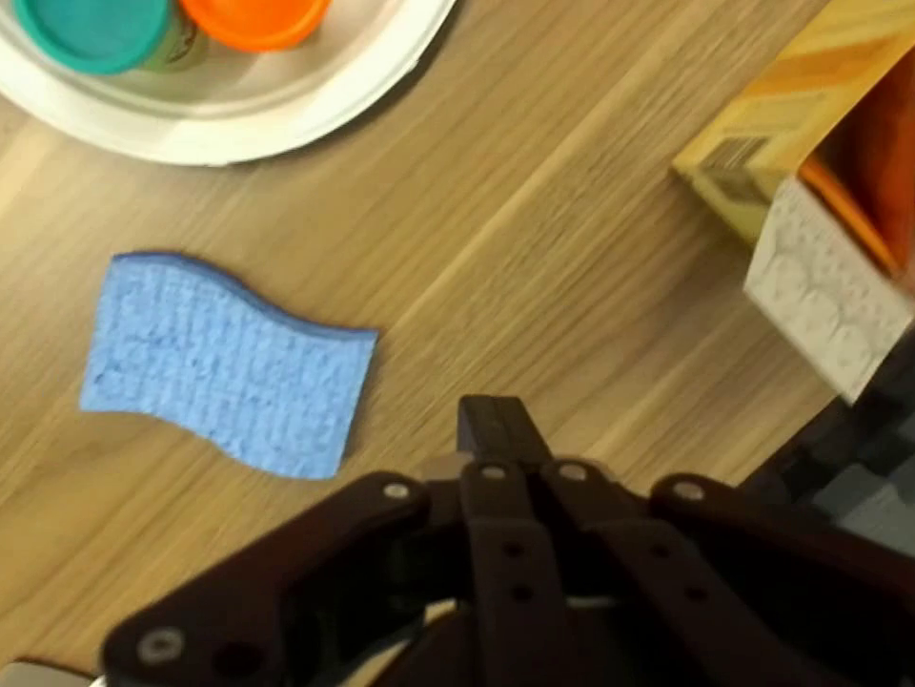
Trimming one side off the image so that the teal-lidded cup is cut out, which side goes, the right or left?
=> left
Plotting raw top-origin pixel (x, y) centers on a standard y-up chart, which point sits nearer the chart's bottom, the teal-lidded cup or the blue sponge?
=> the teal-lidded cup
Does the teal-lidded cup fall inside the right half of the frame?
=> no
